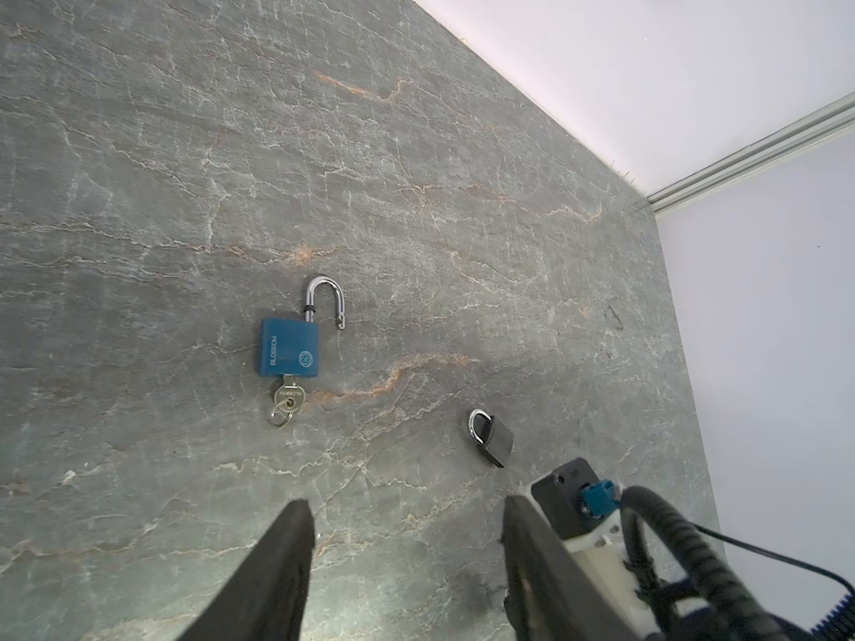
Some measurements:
Which direction would be a mistaken instruction for sliding from the dark padlock at x=492, y=439 over to the blue padlock at x=289, y=351 in this image, left or right? Answer in JSON. Answer: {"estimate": "right"}
Camera's view: is leftward or rightward the way to push the blue padlock at x=289, y=351 so it ends up touching the dark padlock at x=492, y=439? Answer in JSON. Answer: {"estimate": "rightward"}
